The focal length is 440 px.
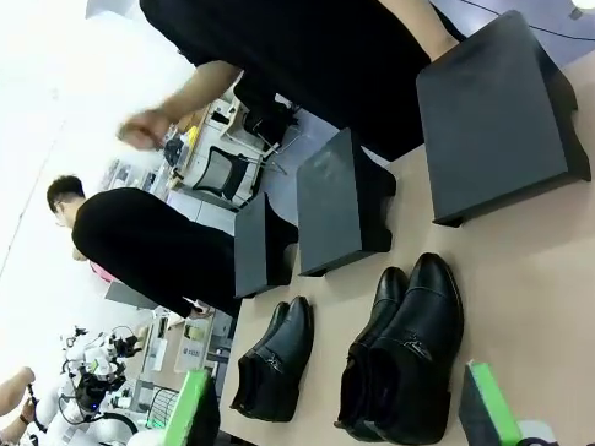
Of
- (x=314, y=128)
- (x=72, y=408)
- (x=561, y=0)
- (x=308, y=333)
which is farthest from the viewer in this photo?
(x=314, y=128)

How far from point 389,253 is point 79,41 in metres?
4.390

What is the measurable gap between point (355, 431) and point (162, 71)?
4.616 metres

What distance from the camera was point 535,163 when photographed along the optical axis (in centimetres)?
45.7

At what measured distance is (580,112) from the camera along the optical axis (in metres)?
0.489

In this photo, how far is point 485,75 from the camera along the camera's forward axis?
1.749ft

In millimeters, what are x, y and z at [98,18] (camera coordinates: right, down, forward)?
(-1919, -1987, 3701)

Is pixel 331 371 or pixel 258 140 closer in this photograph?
pixel 331 371

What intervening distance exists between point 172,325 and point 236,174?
204.6cm

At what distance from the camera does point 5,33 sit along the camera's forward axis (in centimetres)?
358.8

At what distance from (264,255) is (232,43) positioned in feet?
1.663

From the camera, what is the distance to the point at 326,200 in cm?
85.4

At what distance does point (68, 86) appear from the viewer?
4.414m

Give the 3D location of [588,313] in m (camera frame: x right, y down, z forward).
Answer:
(0.308, 0.091, 0.396)

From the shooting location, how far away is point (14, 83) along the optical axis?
4224 mm

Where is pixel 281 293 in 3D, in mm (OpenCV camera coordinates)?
(-41, 177, 1110)

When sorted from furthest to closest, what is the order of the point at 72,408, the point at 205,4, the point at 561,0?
the point at 561,0 → the point at 72,408 → the point at 205,4

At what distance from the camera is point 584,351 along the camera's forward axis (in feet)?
1.253

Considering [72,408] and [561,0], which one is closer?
[72,408]

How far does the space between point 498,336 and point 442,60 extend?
399mm

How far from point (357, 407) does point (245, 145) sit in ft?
13.645

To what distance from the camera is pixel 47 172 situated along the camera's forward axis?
14.640 ft

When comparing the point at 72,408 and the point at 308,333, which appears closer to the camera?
the point at 308,333
